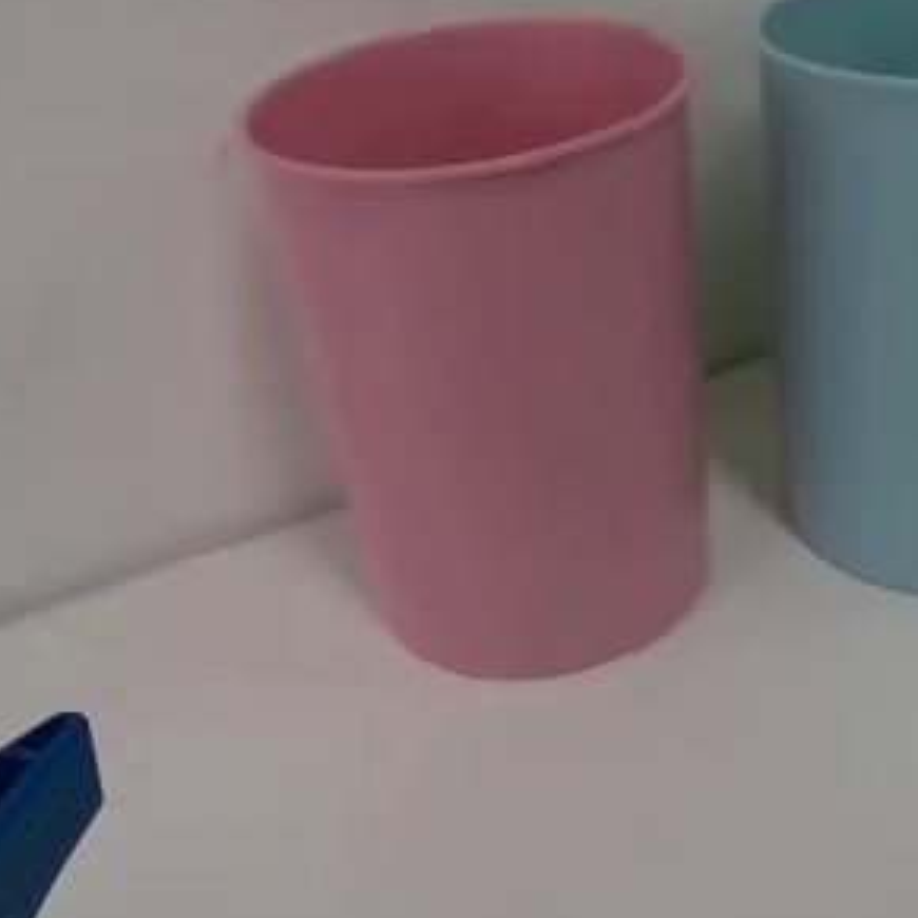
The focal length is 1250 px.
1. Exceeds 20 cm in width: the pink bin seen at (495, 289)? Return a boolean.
False
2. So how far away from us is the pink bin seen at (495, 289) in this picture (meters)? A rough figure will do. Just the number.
0.41
